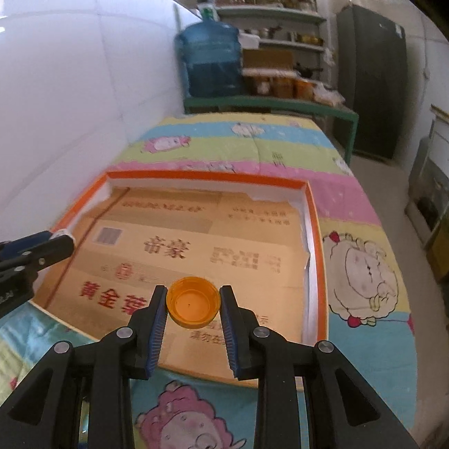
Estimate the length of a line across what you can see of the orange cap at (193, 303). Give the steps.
Real span ≈ 2.9 cm
Opposite edges: (193, 276), (193, 328)
Apparent span = 328 - 276 = 52 px
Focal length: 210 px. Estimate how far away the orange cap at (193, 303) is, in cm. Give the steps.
Depth = focal length · real span / apparent span = 210 · 2.9 / 52 = 11.7 cm
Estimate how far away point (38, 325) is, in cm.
16.8
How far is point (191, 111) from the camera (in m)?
0.881
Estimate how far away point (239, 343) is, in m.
0.070
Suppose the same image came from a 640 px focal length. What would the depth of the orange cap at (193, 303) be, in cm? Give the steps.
Depth = focal length · real span / apparent span = 640 · 2.9 / 52 = 35.7 cm
